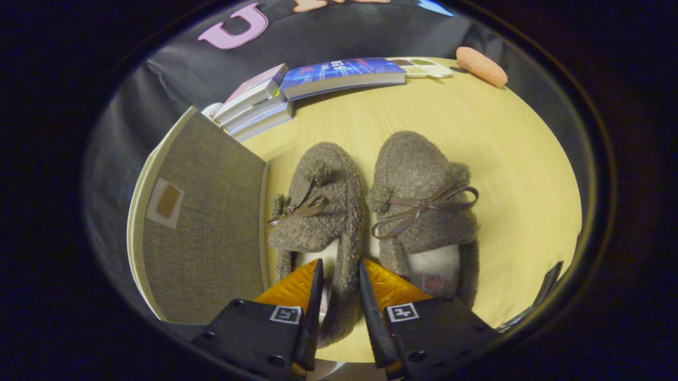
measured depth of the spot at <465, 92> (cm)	23.1
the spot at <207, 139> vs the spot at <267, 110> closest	spot at <207, 139>
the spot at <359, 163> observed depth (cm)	23.0
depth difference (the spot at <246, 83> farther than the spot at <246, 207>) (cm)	13.4
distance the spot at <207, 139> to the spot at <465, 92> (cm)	46.4
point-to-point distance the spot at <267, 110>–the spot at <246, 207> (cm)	24.0
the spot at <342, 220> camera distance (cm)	14.3
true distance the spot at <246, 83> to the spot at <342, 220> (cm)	53.9
